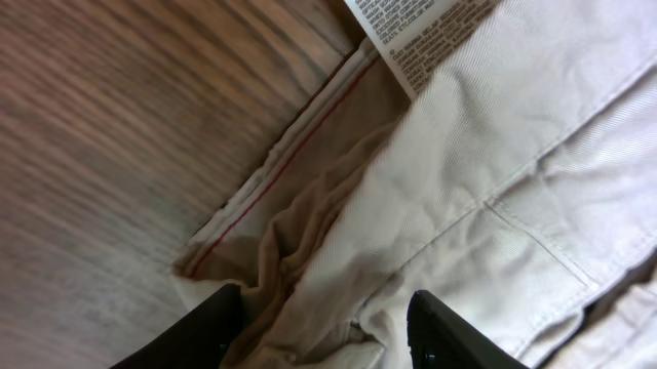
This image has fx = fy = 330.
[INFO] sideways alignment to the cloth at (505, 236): Right by 6.4 cm.
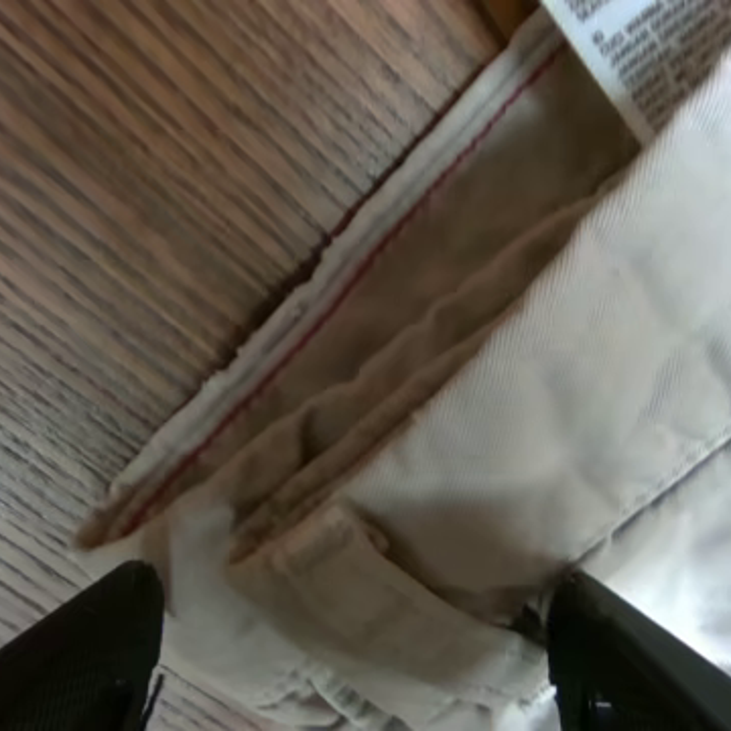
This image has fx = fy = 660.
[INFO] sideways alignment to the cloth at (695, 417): Right by 4.6 cm.
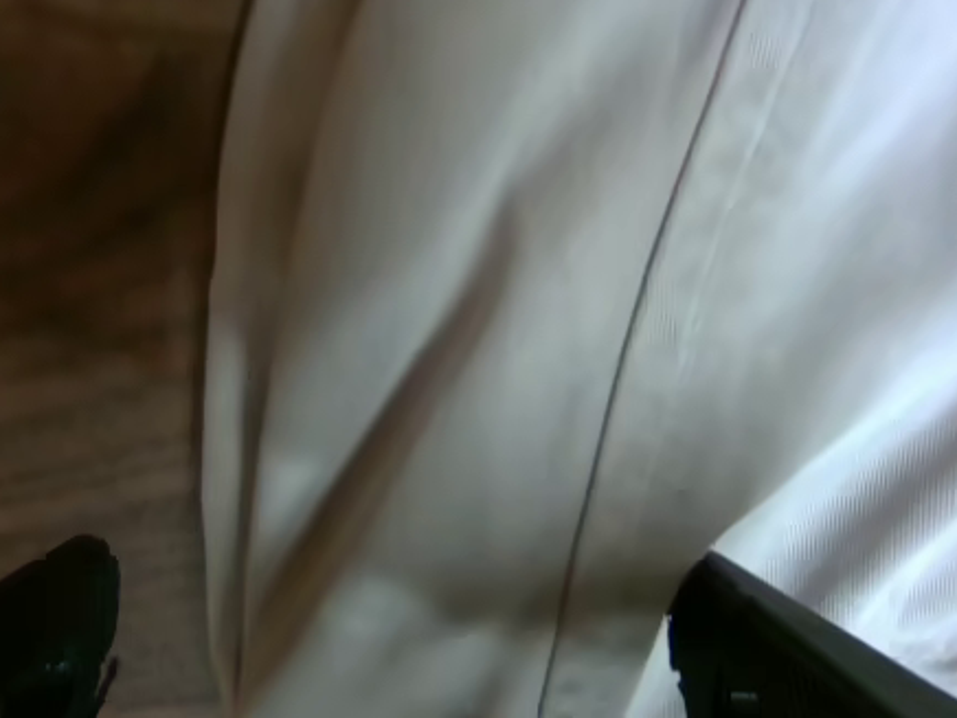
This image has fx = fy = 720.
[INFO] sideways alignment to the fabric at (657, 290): Right by 4.5 cm.
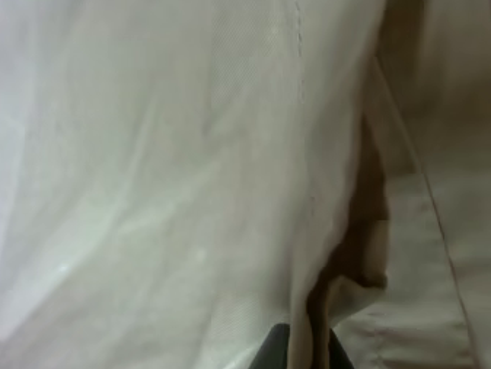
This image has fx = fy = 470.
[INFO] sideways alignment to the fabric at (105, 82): Left by 5.9 cm.
